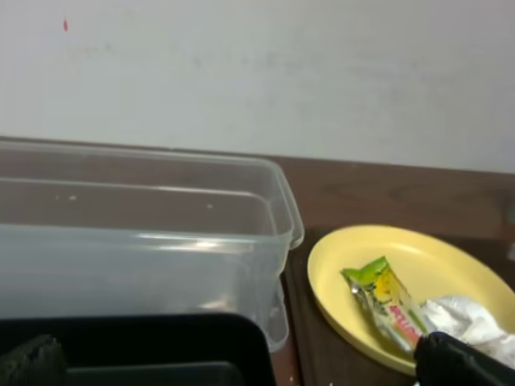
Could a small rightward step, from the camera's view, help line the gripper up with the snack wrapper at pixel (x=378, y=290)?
Yes
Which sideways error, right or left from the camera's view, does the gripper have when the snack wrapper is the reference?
Left
